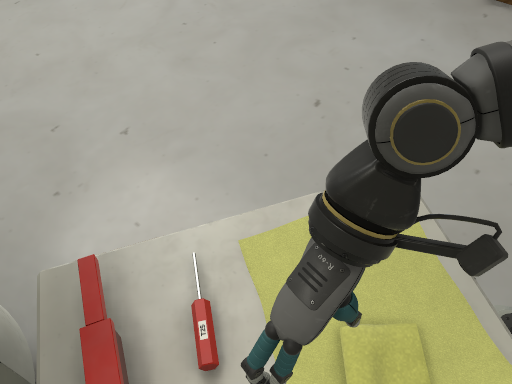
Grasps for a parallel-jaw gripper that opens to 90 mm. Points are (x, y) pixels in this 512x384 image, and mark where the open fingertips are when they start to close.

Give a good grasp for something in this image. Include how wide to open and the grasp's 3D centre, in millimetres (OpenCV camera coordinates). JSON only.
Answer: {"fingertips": [[187, 339], [223, 331]], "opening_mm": 48, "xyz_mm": [-66, 188, 639]}

